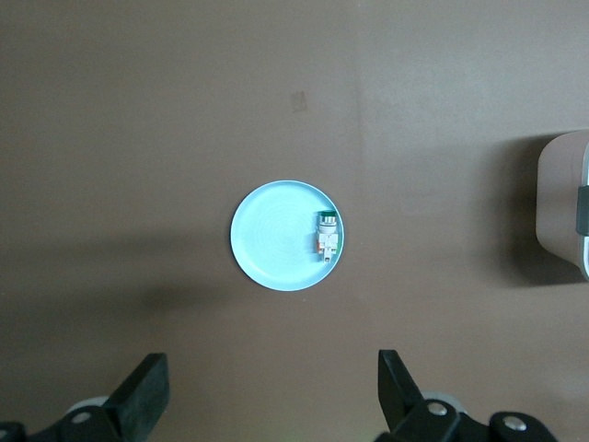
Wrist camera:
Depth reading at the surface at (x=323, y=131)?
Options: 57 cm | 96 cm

57 cm

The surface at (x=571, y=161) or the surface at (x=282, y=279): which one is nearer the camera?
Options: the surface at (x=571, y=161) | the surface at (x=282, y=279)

the surface at (x=571, y=161)

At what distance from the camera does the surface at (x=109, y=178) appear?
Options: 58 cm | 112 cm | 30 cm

58 cm

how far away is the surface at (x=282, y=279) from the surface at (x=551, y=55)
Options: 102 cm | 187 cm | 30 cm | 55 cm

55 cm

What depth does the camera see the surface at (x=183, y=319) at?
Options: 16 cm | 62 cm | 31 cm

62 cm

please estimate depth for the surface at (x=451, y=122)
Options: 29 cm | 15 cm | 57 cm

57 cm

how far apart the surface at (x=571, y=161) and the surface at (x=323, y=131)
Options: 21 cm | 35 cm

35 cm

